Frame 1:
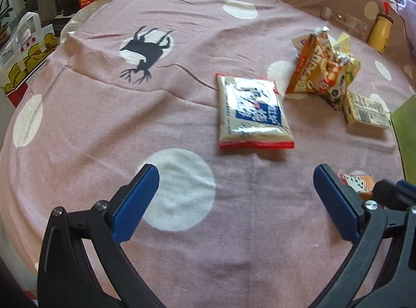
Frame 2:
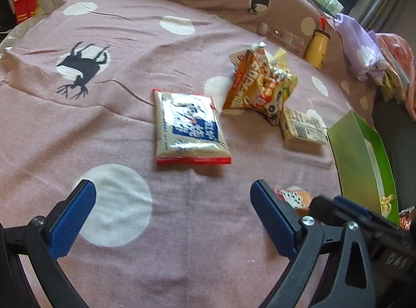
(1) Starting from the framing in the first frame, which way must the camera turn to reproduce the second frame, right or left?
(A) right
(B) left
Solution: (A)
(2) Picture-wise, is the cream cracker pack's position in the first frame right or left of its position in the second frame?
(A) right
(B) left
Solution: (A)
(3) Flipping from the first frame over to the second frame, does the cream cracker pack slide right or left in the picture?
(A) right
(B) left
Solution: (B)
